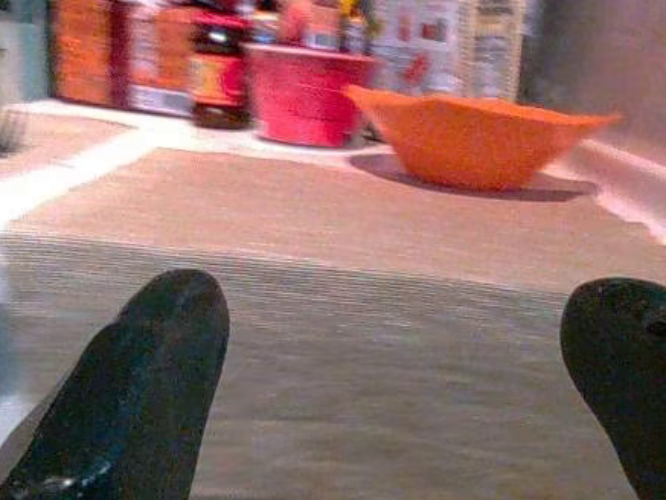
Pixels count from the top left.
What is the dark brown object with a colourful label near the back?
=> A bottle
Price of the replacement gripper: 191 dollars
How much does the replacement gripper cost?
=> 191 dollars
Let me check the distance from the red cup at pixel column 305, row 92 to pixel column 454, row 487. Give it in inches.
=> 14.1 inches
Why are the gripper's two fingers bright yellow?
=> They aren't yellow; the gripper's two fingers are black.
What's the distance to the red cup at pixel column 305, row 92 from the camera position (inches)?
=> 21.2 inches
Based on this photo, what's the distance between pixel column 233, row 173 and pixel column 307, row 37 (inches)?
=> 8.2 inches
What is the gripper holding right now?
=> The gripper isn't holding anything; the space between its fingers is empty.
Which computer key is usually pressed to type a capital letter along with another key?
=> The Shift key
